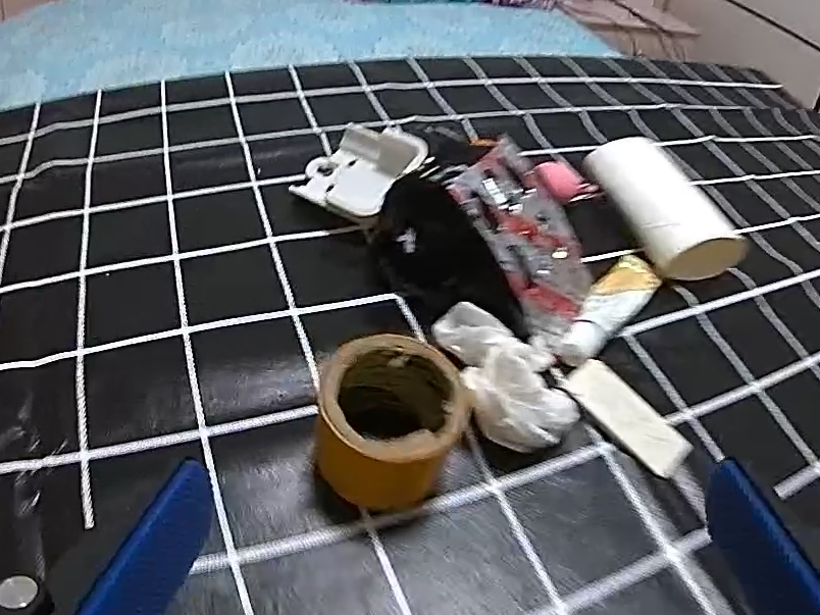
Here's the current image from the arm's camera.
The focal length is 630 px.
To place the brown tape roll at the white tissue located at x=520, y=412, which direction across the image would it travel, left or right?
=> right
Is the width of the brown tape roll over 0.1 m?
=> no
